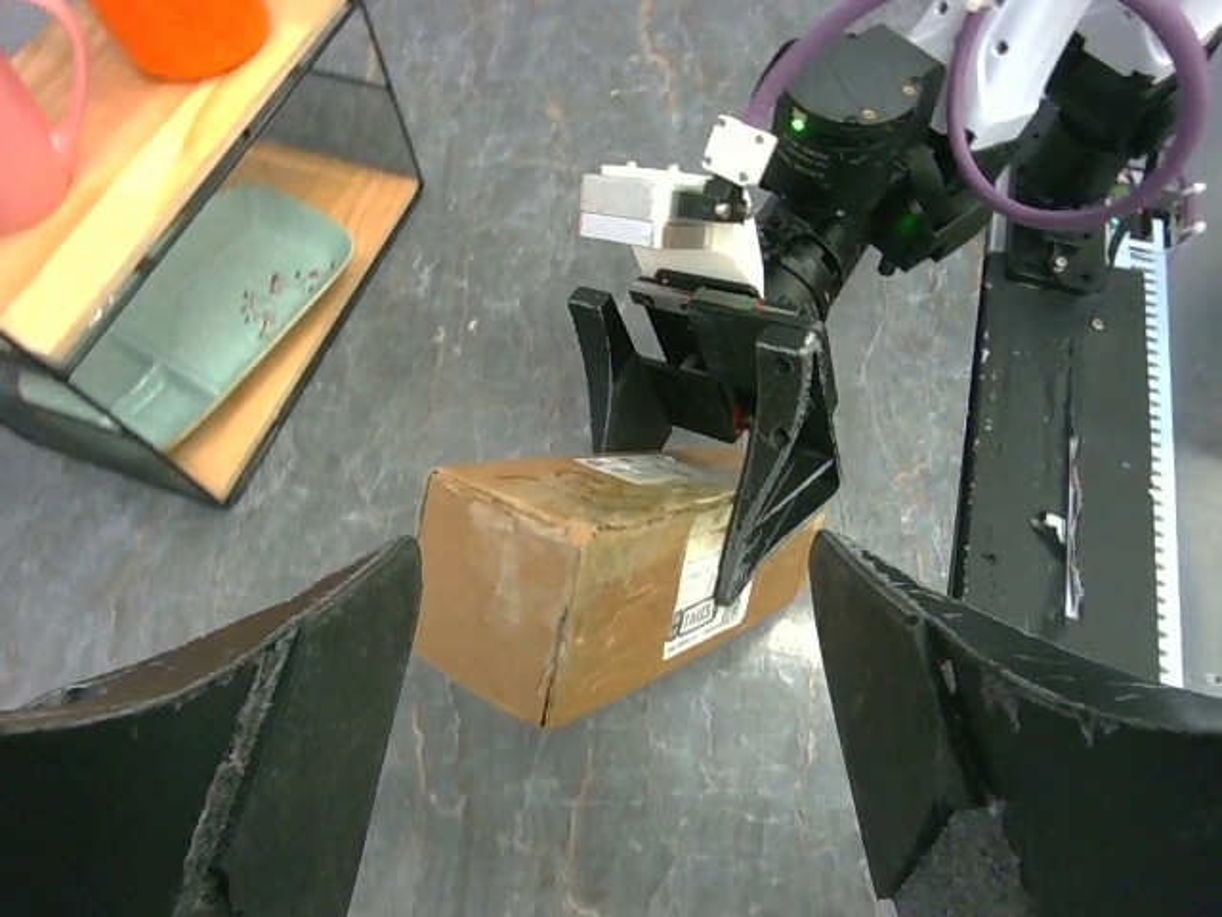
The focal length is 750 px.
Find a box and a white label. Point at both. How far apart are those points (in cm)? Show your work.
Box: at (569, 568), depth ≈ 22.9 cm
White label: at (697, 619), depth ≈ 31.7 cm
Offset across the image ≈ 5.9 cm
Depth offset = 31.7 − 22.9 = 8.8 cm
Distance = √(offset across the image² + depth offset²) = √(5.9² + 8.8²) = 10.6 cm
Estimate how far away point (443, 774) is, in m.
0.412
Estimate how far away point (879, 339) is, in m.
0.536
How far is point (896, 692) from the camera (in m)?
0.110
